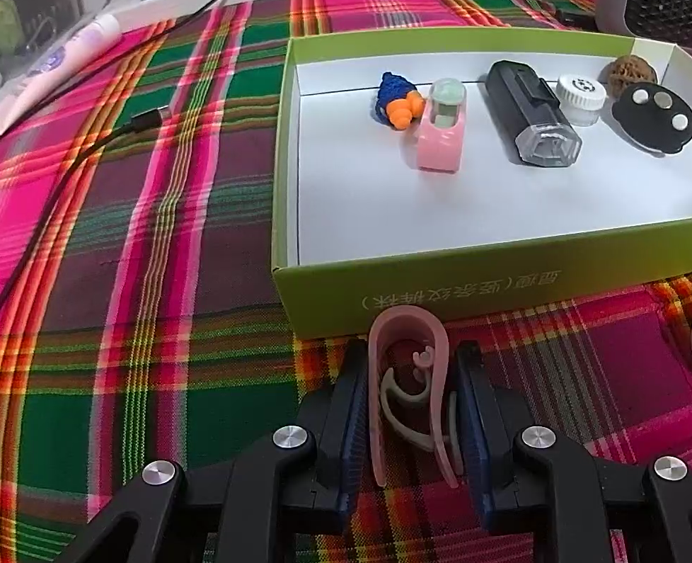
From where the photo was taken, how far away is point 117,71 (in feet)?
0.906

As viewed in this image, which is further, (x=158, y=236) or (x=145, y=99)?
(x=145, y=99)

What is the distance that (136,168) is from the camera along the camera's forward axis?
0.200 meters

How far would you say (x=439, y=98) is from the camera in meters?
0.170

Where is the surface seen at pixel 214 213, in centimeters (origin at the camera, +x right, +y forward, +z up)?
(-5.5, 17.4, 2.7)

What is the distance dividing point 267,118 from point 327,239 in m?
0.092

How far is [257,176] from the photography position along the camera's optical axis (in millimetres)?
186

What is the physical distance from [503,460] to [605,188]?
14.6cm

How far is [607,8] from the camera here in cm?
22.9

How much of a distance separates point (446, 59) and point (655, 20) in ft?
0.601

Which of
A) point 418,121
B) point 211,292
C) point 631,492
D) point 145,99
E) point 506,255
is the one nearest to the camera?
point 631,492

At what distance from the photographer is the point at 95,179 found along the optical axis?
0.655ft

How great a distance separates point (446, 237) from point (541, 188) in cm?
5.1

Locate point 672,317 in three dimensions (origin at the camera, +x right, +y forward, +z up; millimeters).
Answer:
(116, 125, -16)

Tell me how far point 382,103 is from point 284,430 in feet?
0.513

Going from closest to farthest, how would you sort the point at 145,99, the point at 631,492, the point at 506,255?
the point at 631,492 < the point at 506,255 < the point at 145,99

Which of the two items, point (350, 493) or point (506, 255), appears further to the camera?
point (506, 255)

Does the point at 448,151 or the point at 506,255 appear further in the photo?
the point at 448,151

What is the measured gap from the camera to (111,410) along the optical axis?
12.9cm

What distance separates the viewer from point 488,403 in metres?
0.087

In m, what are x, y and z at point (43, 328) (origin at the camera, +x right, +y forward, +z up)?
(-0.127, 0.150, -0.022)

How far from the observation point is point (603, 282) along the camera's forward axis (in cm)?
12.7

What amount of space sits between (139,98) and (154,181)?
0.096 metres
